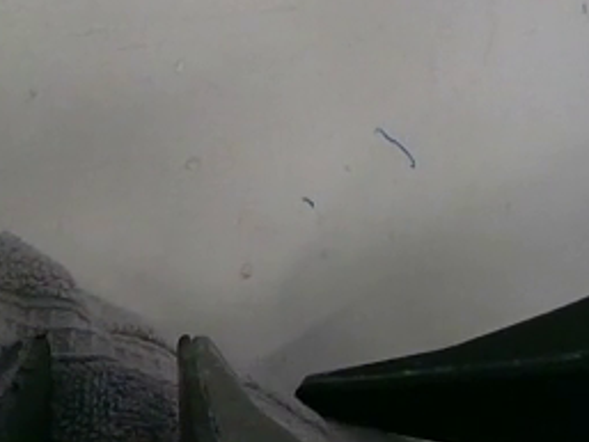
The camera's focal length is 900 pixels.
<question>Of the point at (445, 356) and the point at (60, 275), which is a longer way from the camera?</question>
<answer>point at (445, 356)</answer>
<question>When you look at this picture and think about how far things are from the camera, which would you say is nearer, the point at (354, 259) or the point at (546, 56)?</question>
<answer>point at (354, 259)</answer>
<question>Please tell me the depth of the point at (278, 436) as seen from the camera. Give it in mm. Digits only.</question>
<answer>101</answer>
<question>What's the z-distance of the point at (464, 221) from the camera (mm)? Digits only.</question>
<answer>323</answer>
<question>Depth of the point at (244, 145) from the viewer (mm)? Digits only.</question>
<answer>241</answer>
